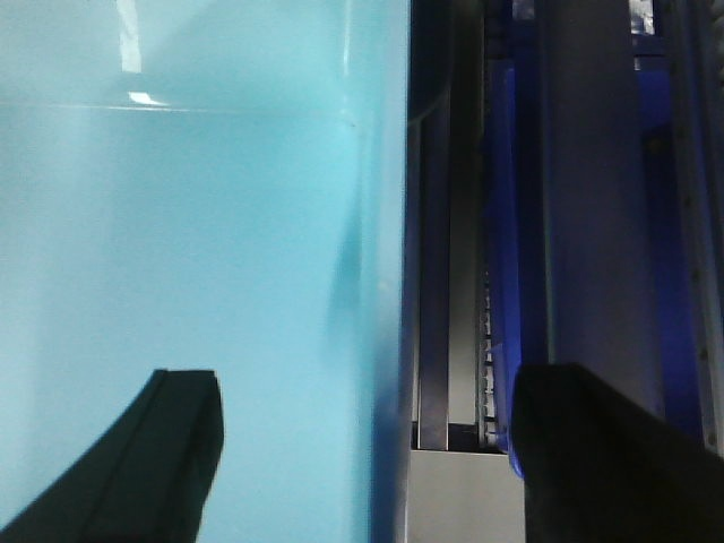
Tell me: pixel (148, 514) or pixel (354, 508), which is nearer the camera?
Pixel (148, 514)
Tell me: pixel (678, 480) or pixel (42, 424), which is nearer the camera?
Pixel (678, 480)
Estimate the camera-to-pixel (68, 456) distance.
Around 20.4 centimetres
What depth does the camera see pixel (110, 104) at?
Around 22.4 centimetres
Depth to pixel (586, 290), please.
Around 21.2 centimetres
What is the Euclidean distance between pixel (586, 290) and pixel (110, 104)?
Around 19.9 centimetres
